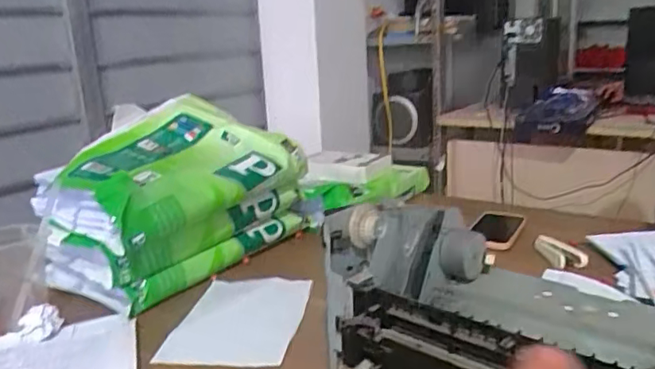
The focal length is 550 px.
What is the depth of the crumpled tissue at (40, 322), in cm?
66.5
